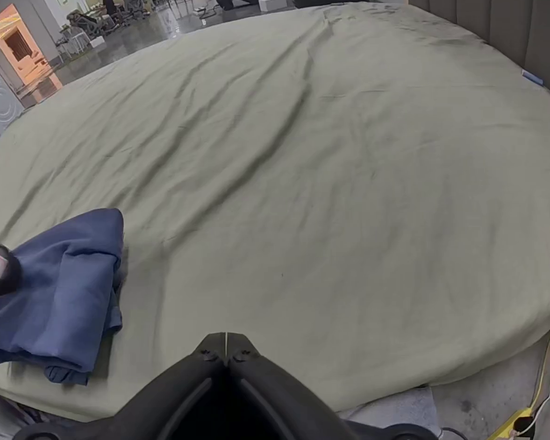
1. how far is pixel <406, 79> from pixel <404, 102> in real life
Reply in plain English.
Approximately 3.7 in.
2. how far is pixel <115, 284> from pixel <441, 304> in real life
Reply in plain English.
Approximately 12.3 in.
3. how far is pixel <273, 235> from pixel <105, 288> in real life
Reply in plain English.
Approximately 6.6 in.
4. What depth does the camera see pixel <406, 79> at? Reply in plain English.
Depth: 16.1 in.
5. Find the distance between pixel <179, 165> and the camera. Reply in plain English.
Somewhere near 13.1 in.
6. Please compare pixel <441, 304> and pixel <273, 235> and say which is nearer to the camera. Reply in plain English.
Pixel <441, 304>, it seems.
7. From the camera, how far is pixel <105, 288>? Reply in plain English.
Pixel <105, 288> sits about 8.0 in away.
8. How far does pixel <404, 102> lie from the point of view of this shot? Reply in plain English.
Its depth is about 14.4 in.
